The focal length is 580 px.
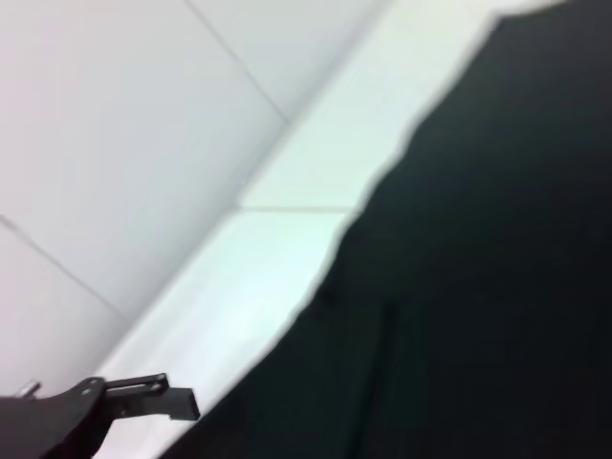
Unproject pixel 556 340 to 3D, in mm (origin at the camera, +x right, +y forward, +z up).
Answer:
(148, 354, -67)

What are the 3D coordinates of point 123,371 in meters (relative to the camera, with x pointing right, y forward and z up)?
(-0.220, 0.685, -0.165)

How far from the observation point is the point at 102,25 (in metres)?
0.759

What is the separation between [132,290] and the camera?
815mm

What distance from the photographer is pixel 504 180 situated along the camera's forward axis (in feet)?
1.612

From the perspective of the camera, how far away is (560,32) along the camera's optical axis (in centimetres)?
60.8

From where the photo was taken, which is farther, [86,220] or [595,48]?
[86,220]

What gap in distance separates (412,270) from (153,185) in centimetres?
46.7

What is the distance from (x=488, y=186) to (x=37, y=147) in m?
0.548

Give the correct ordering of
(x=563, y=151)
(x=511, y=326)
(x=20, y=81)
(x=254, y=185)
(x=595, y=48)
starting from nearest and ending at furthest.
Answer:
(x=511, y=326) < (x=563, y=151) < (x=595, y=48) < (x=20, y=81) < (x=254, y=185)

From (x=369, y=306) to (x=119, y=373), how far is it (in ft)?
1.177

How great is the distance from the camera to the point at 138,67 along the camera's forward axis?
79.2 cm

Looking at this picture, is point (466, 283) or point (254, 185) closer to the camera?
point (466, 283)

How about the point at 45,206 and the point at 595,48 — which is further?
the point at 45,206

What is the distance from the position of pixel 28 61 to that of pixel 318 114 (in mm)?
398

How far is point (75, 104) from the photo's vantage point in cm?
74.9

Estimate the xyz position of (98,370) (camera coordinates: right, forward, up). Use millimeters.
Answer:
(-294, 806, -193)

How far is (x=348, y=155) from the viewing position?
2.371 feet

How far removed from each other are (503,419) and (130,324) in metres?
0.597

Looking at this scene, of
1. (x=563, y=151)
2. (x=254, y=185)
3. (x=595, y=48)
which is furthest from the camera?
(x=254, y=185)

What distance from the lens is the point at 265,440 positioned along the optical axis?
448 mm

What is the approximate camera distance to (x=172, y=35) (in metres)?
0.816

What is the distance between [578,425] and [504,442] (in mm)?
41
